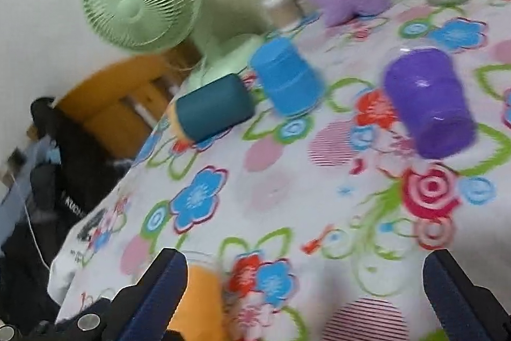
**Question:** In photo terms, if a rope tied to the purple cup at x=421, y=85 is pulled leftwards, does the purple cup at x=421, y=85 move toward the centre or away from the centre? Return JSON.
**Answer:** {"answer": "toward the centre"}

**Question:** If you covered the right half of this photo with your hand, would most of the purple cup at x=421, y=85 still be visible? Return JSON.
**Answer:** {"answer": "no"}

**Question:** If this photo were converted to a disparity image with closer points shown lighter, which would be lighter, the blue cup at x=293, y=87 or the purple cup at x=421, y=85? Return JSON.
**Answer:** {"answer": "the purple cup"}

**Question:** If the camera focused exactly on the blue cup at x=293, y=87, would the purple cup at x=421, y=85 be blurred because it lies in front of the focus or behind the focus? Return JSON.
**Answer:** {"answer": "in front of the focus"}

